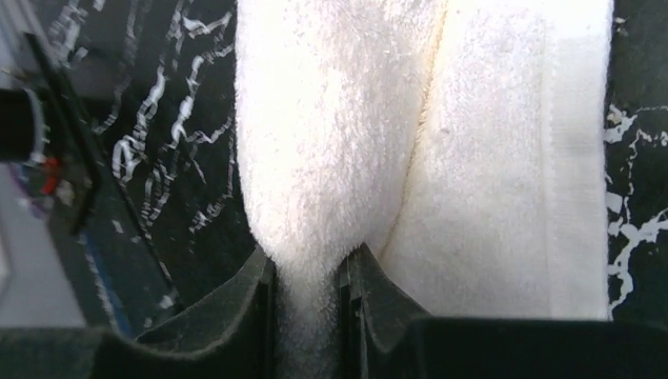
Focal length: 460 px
less depth (point (x=218, y=226) vs point (x=388, y=114)): Point (x=388, y=114)
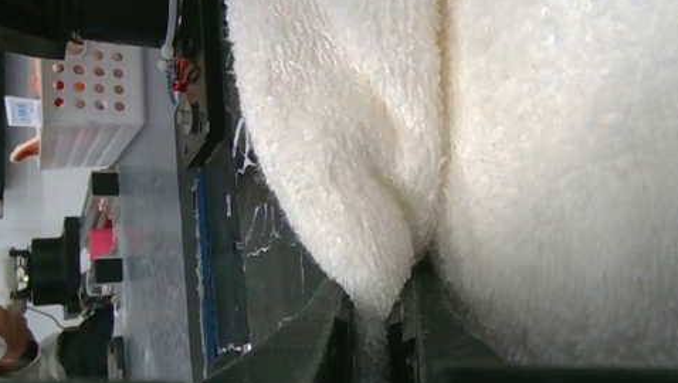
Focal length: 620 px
less depth (point (x=348, y=338) vs point (x=138, y=178)): Point (x=348, y=338)
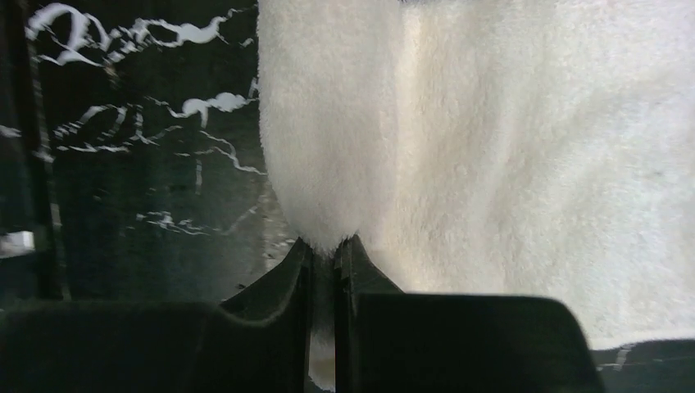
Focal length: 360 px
less depth (point (x=114, y=190) vs point (x=261, y=282)): Point (x=261, y=282)
